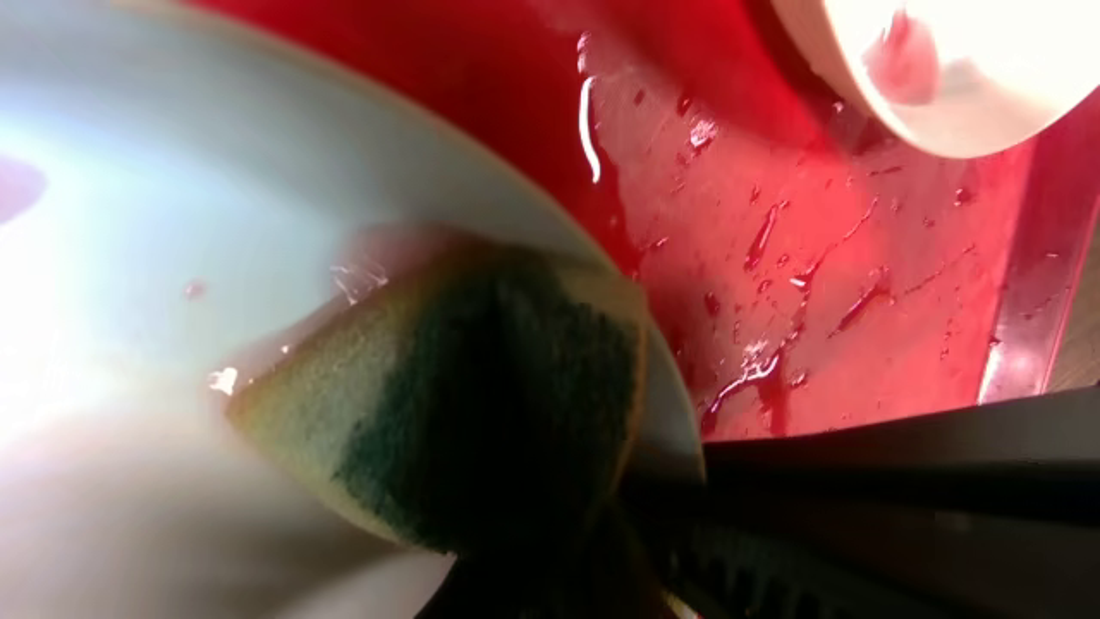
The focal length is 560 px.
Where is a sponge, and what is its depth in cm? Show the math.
Pixel: (444, 411)
Endpoints: (285, 357), (635, 433)
Apparent size = √((635 - 285)² + (433 - 357)²) = 358 px
Physical size ≈ 4.7 cm
Depth = focal length · physical size / apparent size = 560 · 4.7 / 358 = 7.4 cm
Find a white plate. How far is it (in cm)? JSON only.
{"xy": [219, 153], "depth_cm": 6.1}
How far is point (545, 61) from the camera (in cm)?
8.2
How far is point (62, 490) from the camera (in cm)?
6.3
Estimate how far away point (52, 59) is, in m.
0.052
